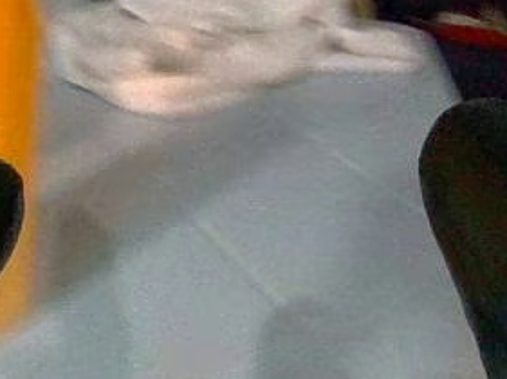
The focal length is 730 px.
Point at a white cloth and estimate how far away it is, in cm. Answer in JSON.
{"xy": [181, 22], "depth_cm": 46.5}
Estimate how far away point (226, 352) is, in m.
0.23
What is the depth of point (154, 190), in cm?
31.9
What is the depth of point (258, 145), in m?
0.37
